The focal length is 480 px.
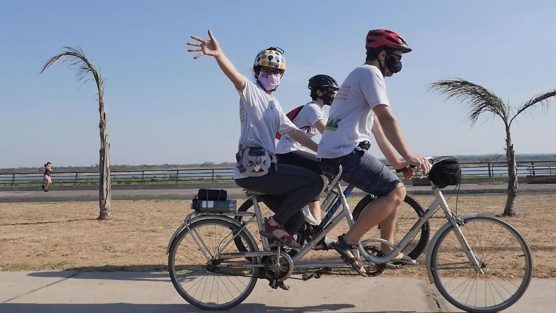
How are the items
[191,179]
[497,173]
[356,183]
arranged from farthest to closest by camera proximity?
[191,179], [497,173], [356,183]

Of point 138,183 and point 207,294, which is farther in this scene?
point 138,183

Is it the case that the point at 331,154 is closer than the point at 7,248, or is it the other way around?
the point at 331,154

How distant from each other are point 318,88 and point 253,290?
2.24 metres

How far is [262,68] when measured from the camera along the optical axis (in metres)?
3.88

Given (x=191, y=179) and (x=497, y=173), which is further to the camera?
(x=191, y=179)

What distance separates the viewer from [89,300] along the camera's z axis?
3.97m

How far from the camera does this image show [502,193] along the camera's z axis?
54.6 feet

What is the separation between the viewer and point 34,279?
15.6 feet

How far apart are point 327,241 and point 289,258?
1.29 feet

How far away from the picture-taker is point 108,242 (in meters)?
7.15

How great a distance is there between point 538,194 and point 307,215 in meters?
13.9

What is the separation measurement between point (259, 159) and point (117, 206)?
40.3 feet

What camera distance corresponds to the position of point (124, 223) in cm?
984

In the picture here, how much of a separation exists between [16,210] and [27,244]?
8003mm

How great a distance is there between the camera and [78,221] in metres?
10.6

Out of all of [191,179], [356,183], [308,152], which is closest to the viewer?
[356,183]

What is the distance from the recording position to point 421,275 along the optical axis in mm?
4499

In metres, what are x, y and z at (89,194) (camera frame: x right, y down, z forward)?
(-8.65, 1.72, 22.13)

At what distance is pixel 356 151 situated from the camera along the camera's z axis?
3.48 metres

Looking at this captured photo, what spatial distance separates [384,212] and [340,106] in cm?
85

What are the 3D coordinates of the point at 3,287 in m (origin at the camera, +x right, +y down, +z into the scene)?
(-2.52, 1.20, 4.45)

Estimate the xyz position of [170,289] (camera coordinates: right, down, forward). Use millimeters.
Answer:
(-957, 1193, 4295)
